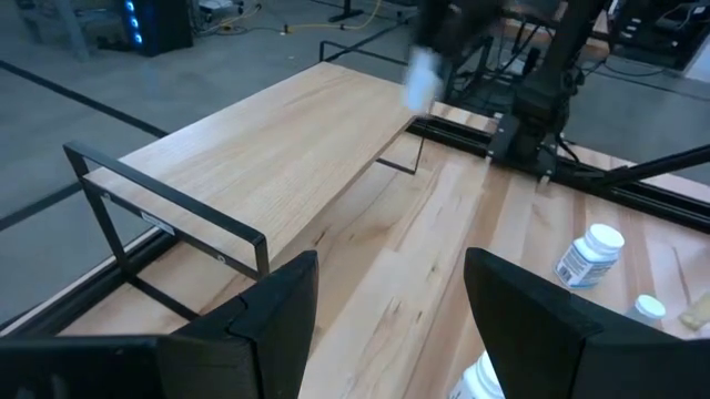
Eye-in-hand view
- the white bottle located at (590, 256) side relative to gripper (left/right): right
- forward distance from the gripper tips along the tool axis to the white bottle located at (590, 256): 294 millimetres
- fingertips to the small bottle located at (647, 311): 419 millimetres
